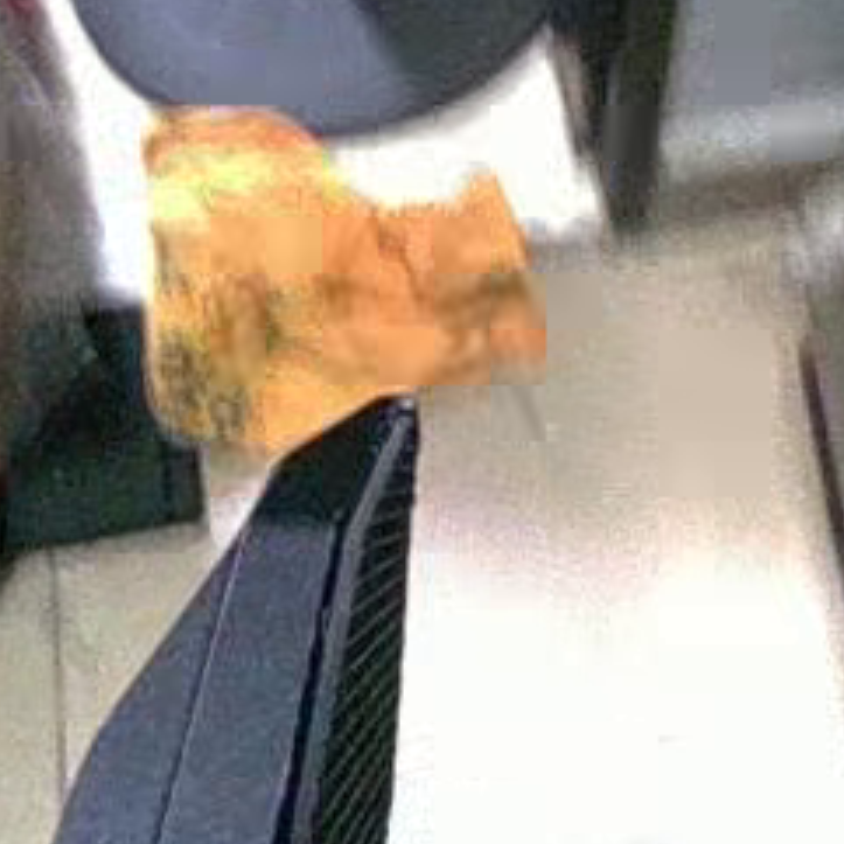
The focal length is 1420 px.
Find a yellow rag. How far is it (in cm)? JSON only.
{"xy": [330, 320], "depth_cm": 78.6}
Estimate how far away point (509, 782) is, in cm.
70.7
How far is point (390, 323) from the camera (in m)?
0.798
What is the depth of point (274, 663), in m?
0.080
